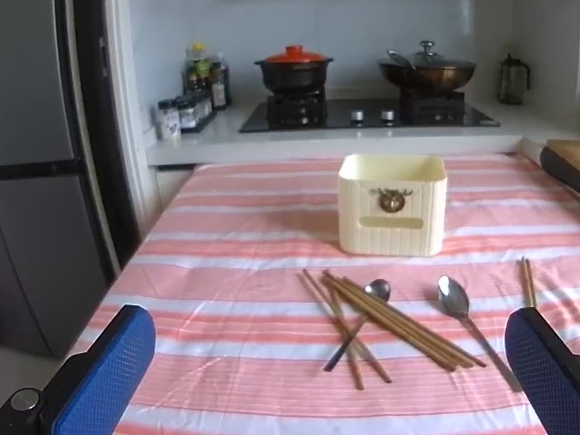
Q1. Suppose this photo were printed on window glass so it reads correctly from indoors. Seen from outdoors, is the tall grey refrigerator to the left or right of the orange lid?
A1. right

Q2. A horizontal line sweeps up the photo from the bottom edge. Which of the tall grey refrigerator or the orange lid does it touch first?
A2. the tall grey refrigerator

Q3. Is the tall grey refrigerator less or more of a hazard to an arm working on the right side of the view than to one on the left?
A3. less

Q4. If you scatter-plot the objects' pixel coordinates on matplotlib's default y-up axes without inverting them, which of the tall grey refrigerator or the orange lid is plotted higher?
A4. the tall grey refrigerator

